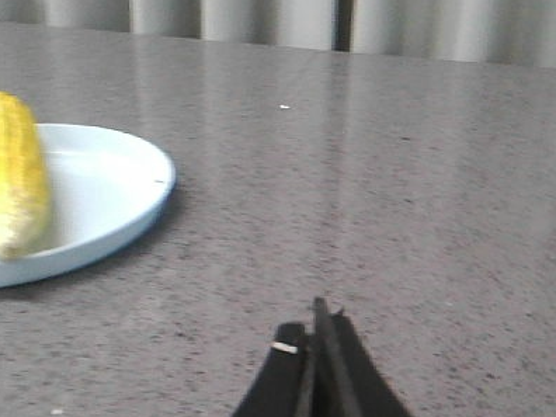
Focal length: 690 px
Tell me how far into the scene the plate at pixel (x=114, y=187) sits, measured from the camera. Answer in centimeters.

Close to 44.4 cm.

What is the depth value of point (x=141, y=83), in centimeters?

I'd say 64.6 cm.

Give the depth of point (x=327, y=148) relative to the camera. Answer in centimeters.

About 52.0 cm from the camera.

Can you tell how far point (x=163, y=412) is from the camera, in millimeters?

277 mm, roughly.

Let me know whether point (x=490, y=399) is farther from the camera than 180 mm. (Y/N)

Y.

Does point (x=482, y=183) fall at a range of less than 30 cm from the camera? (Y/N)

N.

